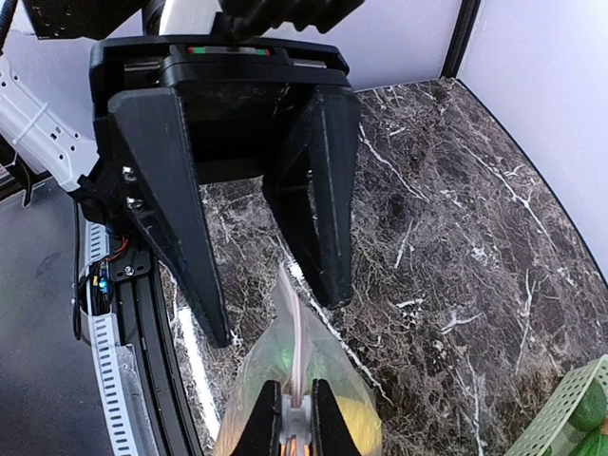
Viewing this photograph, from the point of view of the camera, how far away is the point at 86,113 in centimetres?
49.8

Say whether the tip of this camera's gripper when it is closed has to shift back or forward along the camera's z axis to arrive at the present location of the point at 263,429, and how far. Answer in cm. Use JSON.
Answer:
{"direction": "back", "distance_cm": 2.8}

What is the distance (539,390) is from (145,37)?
553 millimetres

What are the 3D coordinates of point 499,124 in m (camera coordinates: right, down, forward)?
(0.438, -0.222, 0.580)

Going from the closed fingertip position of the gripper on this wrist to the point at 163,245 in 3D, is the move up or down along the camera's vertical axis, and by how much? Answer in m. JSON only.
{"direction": "up", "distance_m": 0.046}

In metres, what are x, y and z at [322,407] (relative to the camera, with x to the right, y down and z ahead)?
(0.007, 0.046, 0.075)

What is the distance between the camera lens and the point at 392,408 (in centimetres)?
34.7

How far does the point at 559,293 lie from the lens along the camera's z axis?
1.314 feet

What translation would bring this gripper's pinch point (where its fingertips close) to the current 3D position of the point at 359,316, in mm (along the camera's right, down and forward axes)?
(83, 62, 312)

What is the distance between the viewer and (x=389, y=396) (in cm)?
35.4

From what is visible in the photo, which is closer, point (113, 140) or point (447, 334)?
point (113, 140)

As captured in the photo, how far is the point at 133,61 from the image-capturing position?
0.292ft

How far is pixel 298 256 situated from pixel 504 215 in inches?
19.26

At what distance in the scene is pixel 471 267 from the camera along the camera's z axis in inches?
17.00

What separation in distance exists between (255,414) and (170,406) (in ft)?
1.19

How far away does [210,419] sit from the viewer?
34.5 centimetres

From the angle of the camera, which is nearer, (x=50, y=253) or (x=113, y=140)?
(x=113, y=140)

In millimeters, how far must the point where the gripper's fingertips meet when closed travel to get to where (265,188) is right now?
93

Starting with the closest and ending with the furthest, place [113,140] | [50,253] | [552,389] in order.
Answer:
[113,140] → [552,389] → [50,253]

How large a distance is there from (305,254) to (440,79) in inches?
28.03

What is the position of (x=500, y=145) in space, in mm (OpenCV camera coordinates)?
(410, -165, 549)

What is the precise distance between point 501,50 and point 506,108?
0.13m

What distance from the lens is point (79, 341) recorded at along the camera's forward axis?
38.7cm

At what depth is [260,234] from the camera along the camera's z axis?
1.533 ft

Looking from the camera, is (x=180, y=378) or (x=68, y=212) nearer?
(x=180, y=378)

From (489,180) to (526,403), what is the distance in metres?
0.38

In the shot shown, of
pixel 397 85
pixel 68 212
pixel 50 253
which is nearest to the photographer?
pixel 50 253
